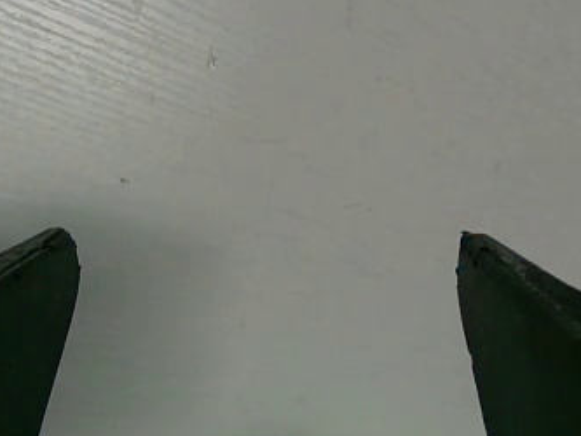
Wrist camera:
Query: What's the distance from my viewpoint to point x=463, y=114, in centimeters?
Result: 31.3
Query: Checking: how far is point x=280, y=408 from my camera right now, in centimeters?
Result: 28.2
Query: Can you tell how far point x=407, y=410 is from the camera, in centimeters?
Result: 32.8
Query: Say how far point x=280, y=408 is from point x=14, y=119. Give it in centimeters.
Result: 15.4
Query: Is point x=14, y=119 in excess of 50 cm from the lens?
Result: No.
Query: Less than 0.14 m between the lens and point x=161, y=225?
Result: No.
